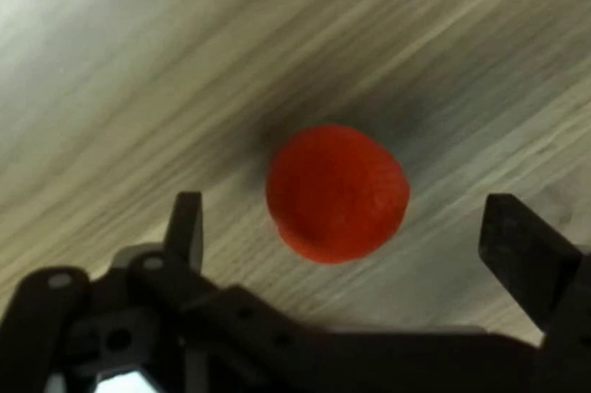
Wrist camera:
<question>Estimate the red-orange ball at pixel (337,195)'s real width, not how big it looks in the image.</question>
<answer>about 0.042 m</answer>
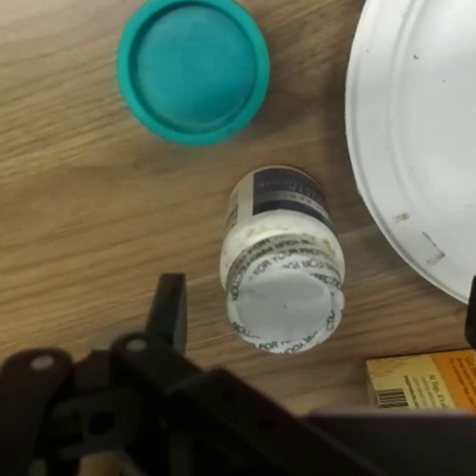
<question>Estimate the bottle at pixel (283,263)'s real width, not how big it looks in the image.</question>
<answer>about 0.043 m</answer>
